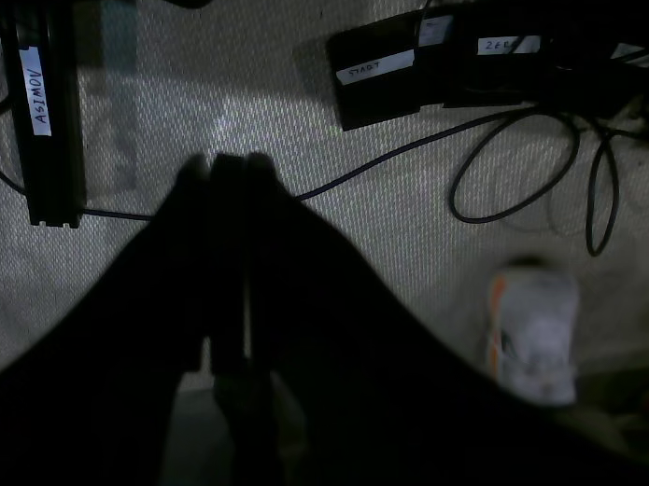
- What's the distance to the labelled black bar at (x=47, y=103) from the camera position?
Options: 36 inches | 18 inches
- 18 inches
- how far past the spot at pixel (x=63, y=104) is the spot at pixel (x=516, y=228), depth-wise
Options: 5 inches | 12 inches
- 12 inches
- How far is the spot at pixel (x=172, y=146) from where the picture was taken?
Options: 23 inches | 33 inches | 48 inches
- 23 inches
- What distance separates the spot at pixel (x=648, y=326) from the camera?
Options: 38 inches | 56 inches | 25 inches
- 38 inches
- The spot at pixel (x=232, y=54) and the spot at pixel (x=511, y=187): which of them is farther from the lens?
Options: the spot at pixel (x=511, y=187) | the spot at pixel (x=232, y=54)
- the spot at pixel (x=511, y=187)
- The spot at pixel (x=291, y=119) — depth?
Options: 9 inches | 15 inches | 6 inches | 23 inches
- 23 inches
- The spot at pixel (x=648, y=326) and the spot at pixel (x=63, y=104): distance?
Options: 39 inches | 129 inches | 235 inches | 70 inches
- 39 inches
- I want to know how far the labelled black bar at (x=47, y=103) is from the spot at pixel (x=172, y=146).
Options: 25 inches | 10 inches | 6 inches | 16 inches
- 6 inches
